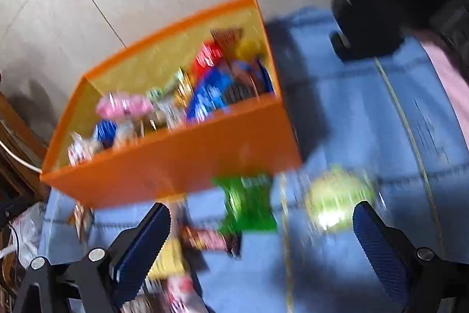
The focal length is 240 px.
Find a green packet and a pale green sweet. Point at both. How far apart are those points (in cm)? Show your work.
Green packet: at (247, 204), depth ≈ 22.9 cm
Pale green sweet: at (339, 197), depth ≈ 18.9 cm
Offset across the image ≈ 8.0 cm
Depth offset = 22.9 − 18.9 = 4.0 cm
Total distance = √(offset across the image² + depth offset²) = √(8.0² + 4.0²) = 8.9 cm
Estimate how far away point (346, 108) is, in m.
0.284
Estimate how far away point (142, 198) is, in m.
0.275
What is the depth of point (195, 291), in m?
0.202
